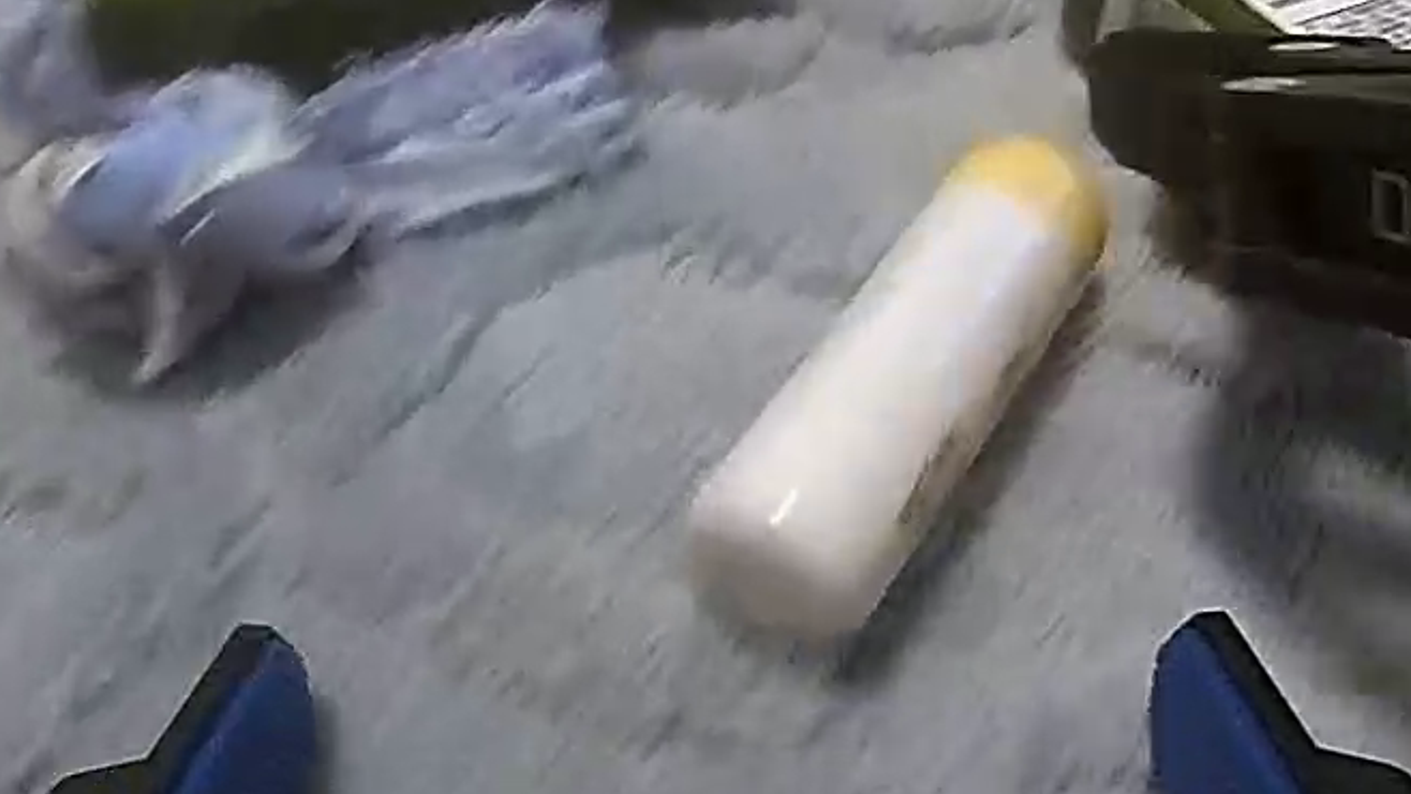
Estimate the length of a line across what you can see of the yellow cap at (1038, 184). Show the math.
Actual size ≈ 1.7 cm
Edge pixels: (970, 150), (1107, 218)
Size in pixels = √((1107 − 970)² + (218 − 150)²) = 153 px
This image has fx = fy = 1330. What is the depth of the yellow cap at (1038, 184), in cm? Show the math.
Distance from the camera = focal length × actual size / size in pixels = 1330 × 1.7 / 153 = 14.8 cm
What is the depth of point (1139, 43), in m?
0.157
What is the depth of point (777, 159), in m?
0.168
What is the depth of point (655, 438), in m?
0.139
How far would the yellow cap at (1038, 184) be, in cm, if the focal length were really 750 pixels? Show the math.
Distance from the camera = focal length × actual size / size in pixels = 750 × 1.7 / 153 = 8.3 cm
